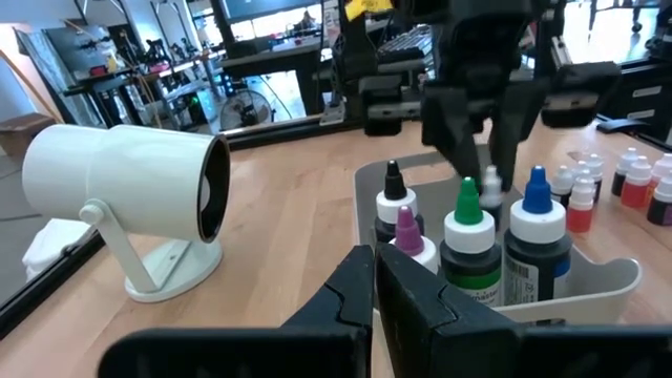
- camera range to the larger bottles at 469,235: 19 cm
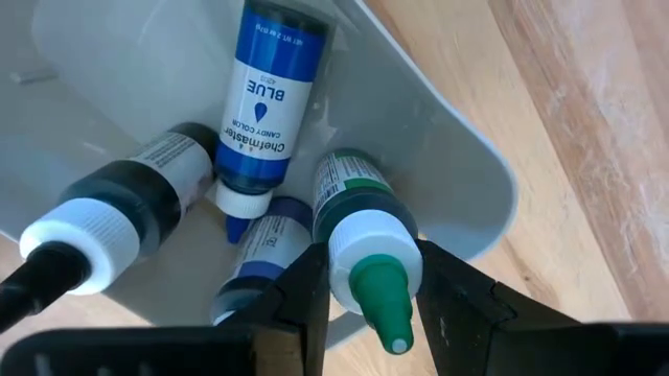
- camera range to the green nozzle at 387,312: 7 cm
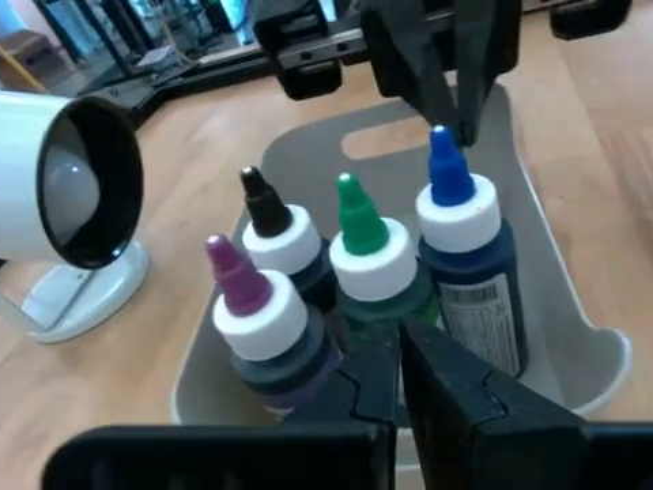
- camera range to the tray at 543,289: 20 cm
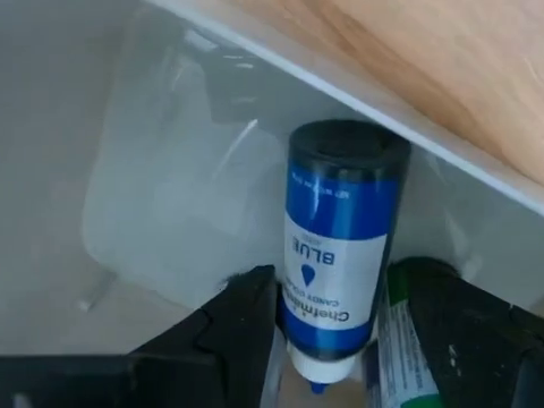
- camera range to the blue bottle at 337,243: 9 cm
